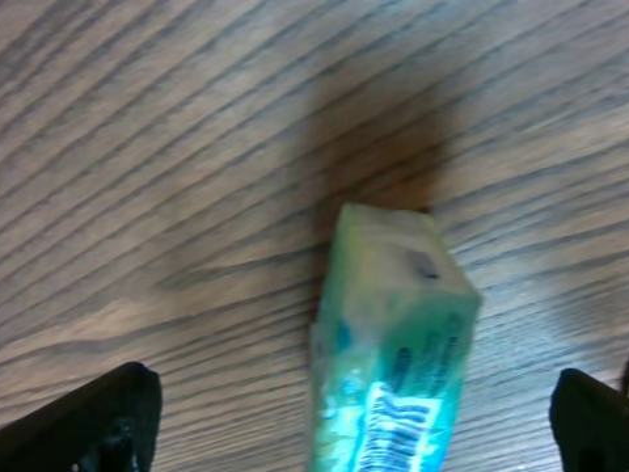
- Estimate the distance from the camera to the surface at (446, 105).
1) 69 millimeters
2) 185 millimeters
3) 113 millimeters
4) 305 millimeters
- 3)
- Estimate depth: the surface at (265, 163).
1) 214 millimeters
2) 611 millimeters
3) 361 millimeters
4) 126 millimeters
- 4)
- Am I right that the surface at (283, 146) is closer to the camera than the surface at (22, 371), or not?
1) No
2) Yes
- 2)
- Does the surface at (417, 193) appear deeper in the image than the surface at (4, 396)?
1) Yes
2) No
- 2)
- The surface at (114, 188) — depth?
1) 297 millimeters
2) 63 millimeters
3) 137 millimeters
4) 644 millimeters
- 3)
